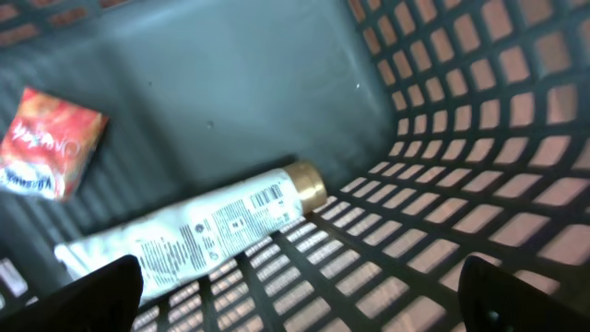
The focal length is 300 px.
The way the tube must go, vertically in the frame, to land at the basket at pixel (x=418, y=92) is up.
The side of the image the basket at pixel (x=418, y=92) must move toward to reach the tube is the left.
